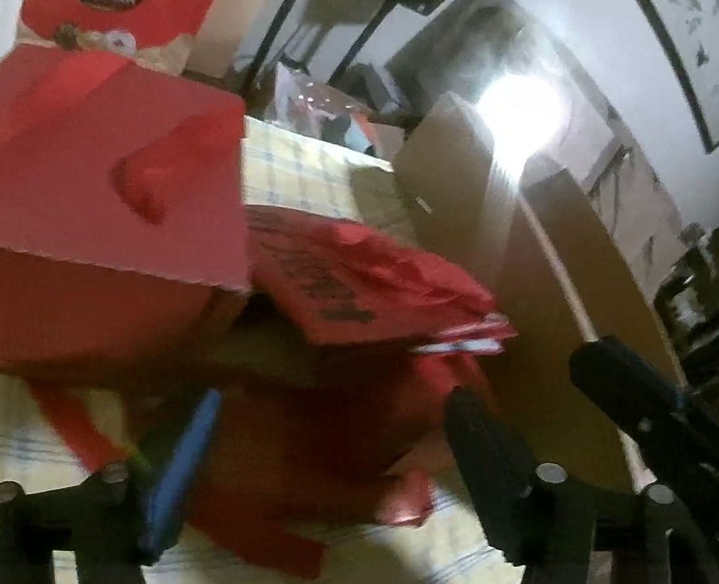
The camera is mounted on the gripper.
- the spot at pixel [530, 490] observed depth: 7.3 cm.
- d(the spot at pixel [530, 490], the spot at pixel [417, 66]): 121.0 cm.
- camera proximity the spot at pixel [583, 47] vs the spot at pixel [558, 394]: The spot at pixel [558, 394].
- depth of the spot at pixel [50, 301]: 9.6 cm.
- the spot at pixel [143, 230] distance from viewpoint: 10.5 cm.
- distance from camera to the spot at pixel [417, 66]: 105.4 cm.
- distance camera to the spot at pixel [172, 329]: 12.5 cm.
